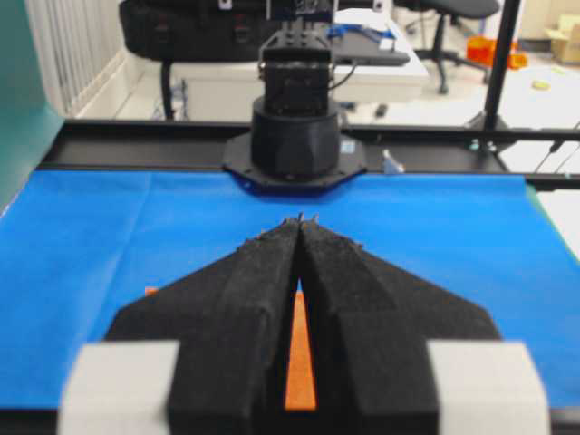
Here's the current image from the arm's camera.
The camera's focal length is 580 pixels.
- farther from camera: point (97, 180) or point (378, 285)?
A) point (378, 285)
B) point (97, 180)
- B
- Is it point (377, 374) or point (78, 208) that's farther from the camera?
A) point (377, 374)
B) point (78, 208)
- B
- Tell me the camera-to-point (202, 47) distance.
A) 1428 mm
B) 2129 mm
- A
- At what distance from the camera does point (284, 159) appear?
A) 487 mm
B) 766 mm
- B
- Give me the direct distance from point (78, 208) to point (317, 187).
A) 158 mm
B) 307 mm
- B
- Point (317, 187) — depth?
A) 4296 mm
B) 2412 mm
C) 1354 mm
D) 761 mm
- D
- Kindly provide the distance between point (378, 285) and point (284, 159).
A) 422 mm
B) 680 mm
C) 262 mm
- B
